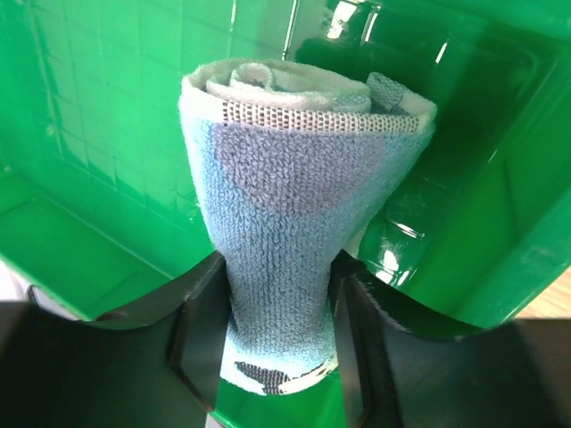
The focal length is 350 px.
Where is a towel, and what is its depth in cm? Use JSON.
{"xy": [300, 149], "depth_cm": 9.3}
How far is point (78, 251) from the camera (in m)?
0.27
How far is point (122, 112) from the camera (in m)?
0.20
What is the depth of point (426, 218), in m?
0.15
